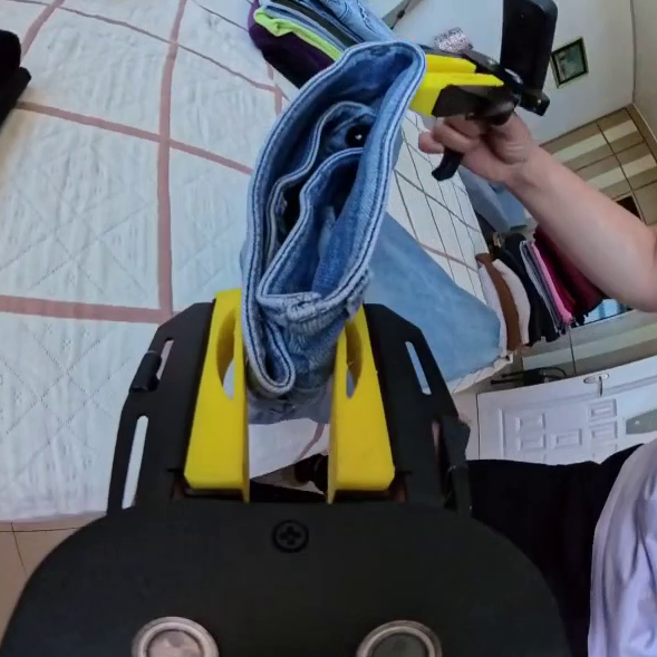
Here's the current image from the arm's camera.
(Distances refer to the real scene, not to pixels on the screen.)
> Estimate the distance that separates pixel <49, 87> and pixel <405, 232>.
67.5 centimetres
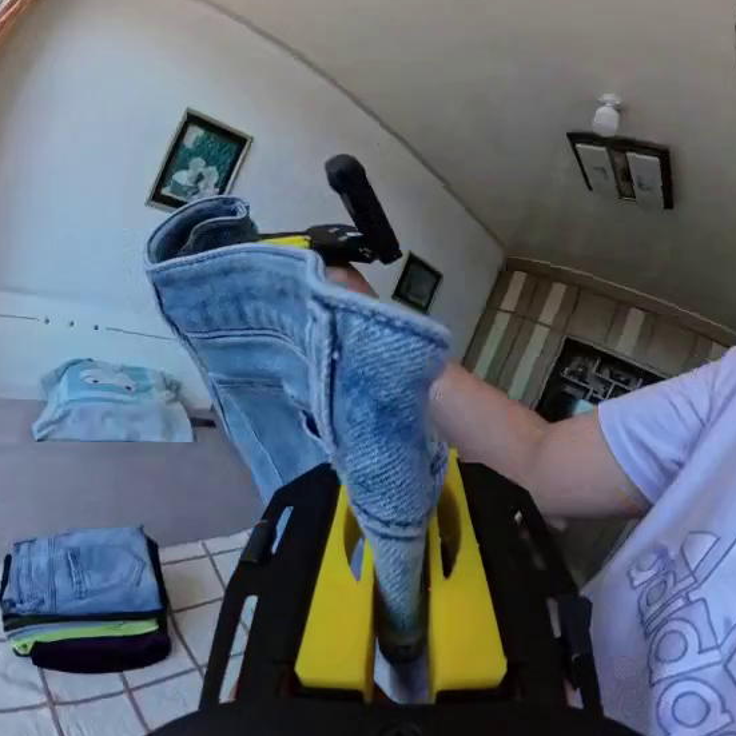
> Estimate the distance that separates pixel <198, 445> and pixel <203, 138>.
206.3 centimetres
